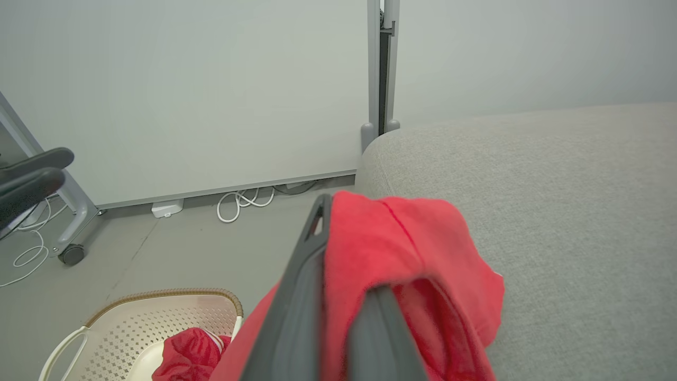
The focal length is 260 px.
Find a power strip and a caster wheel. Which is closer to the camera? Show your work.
Power strip: at (166, 208), depth ≈ 88.9 cm
Caster wheel: at (71, 254), depth ≈ 73.9 cm
Depths: 73.9 < 88.9
Closer: caster wheel
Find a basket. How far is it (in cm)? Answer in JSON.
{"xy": [158, 293], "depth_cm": 47.0}
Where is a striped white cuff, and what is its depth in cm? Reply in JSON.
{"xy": [215, 338], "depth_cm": 48.9}
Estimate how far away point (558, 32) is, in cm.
66.4
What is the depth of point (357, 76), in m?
0.696
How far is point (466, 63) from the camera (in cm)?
70.0
